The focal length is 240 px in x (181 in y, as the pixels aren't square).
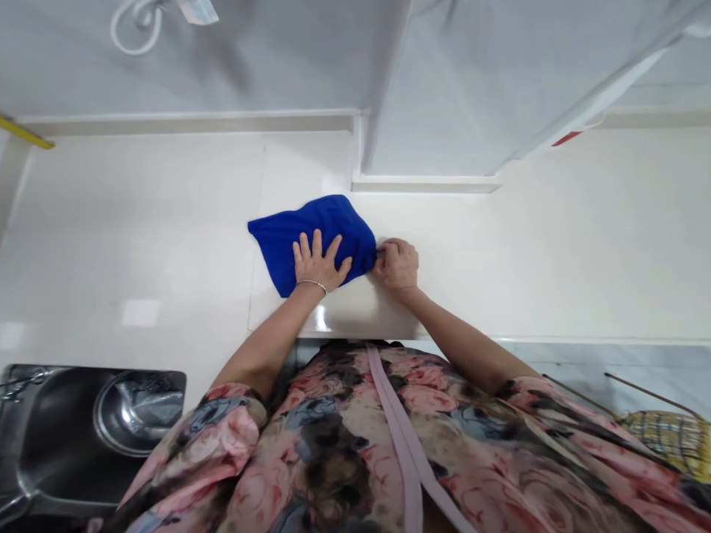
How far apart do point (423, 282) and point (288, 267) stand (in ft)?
1.332

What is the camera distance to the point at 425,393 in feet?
0.824

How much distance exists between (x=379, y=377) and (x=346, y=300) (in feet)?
0.617

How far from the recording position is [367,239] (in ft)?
1.625

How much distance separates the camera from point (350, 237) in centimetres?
48.8

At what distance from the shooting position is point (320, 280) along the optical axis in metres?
0.436

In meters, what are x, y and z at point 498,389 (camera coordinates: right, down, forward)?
(0.161, 0.186, 0.301)

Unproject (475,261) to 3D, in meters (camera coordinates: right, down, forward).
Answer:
(0.303, -0.017, 0.667)

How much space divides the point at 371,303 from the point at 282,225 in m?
0.273

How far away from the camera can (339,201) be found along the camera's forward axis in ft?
1.656

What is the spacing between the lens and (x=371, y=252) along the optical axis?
1.616 feet

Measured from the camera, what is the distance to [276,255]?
468mm

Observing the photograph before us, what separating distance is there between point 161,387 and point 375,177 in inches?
33.57

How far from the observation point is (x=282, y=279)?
1.525ft

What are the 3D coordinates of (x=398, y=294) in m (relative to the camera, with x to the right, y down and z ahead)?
(0.074, 0.067, 0.448)

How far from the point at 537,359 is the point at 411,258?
140.3 cm

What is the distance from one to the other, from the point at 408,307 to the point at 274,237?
0.308 m

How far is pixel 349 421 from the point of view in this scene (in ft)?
0.688
